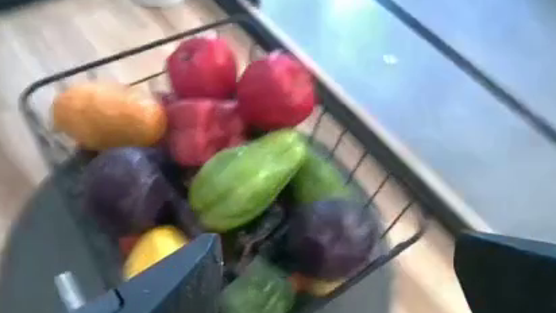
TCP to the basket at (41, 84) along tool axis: 27.3 centimeters.
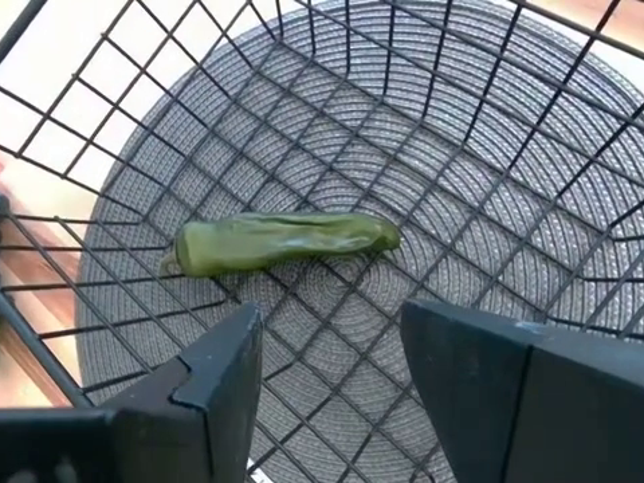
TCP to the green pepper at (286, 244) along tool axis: 13.1 centimeters.
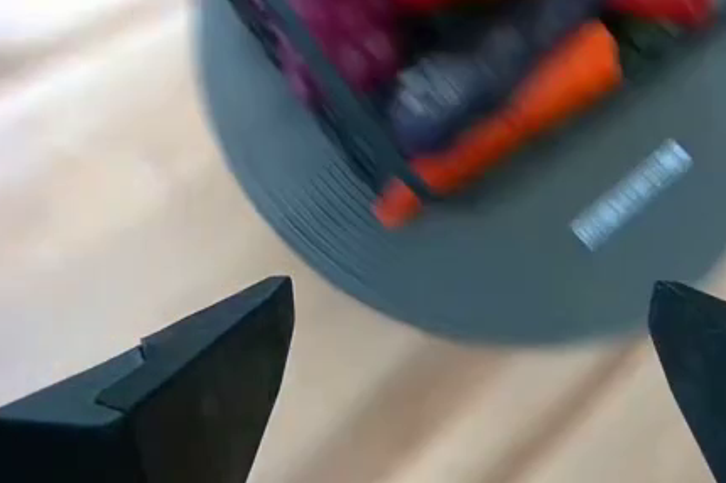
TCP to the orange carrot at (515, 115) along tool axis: 15.8 centimeters.
